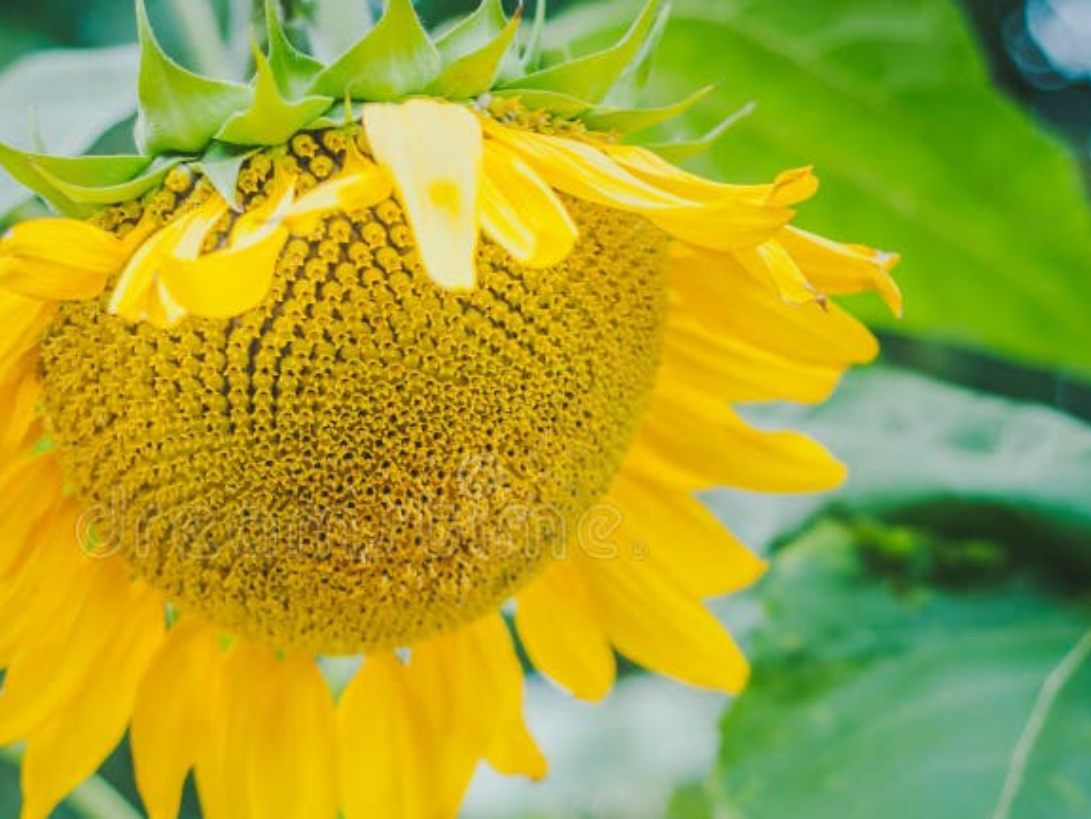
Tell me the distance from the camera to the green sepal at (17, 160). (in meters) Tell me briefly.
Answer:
0.474 metres.
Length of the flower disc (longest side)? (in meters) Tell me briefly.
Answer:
0.146 metres or so.
